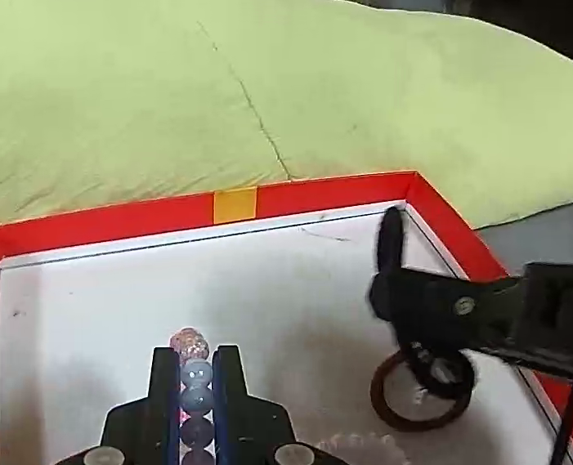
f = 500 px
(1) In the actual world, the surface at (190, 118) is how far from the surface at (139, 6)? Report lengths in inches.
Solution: 2.6 in.
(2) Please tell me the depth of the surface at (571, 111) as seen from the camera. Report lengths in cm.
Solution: 37.4 cm.
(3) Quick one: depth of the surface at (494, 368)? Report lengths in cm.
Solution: 24.4 cm.
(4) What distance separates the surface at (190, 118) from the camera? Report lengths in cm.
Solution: 25.3 cm.
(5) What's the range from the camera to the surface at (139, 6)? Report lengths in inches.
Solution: 9.1 in.
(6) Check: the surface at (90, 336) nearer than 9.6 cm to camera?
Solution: No.
